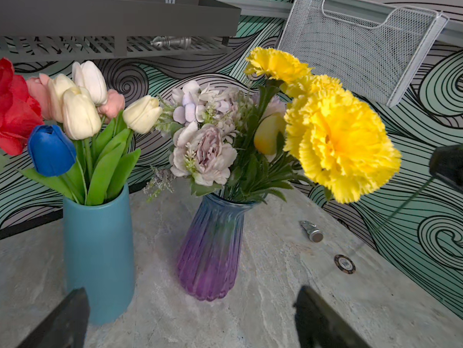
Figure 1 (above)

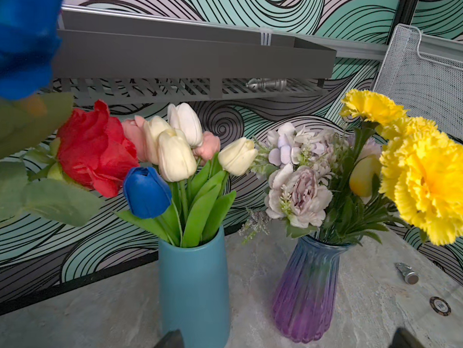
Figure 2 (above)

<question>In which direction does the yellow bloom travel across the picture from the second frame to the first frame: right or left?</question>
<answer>Left.</answer>
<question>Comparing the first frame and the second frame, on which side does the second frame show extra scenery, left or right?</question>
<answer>Left.</answer>
